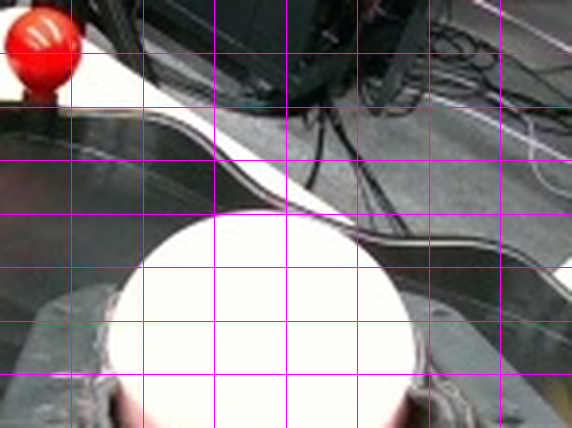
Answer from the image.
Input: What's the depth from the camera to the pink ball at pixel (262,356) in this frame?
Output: 0.3 feet
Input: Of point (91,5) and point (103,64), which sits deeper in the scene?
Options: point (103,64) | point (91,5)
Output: point (91,5)
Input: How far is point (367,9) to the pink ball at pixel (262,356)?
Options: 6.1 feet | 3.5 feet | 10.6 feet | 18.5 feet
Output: 6.1 feet
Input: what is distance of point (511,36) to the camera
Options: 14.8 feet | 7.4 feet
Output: 7.4 feet
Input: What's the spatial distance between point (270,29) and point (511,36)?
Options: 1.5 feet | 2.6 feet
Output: 2.6 feet
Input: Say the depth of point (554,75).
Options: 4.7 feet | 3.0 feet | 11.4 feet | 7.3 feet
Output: 7.3 feet
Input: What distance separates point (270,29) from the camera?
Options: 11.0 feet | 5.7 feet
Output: 5.7 feet
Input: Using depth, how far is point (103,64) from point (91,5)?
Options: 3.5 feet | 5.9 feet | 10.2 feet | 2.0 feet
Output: 3.5 feet
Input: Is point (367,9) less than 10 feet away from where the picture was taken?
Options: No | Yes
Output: Yes
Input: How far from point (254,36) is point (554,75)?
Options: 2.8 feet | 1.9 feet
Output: 2.8 feet
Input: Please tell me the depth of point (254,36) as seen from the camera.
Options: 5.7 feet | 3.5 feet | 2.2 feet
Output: 5.7 feet
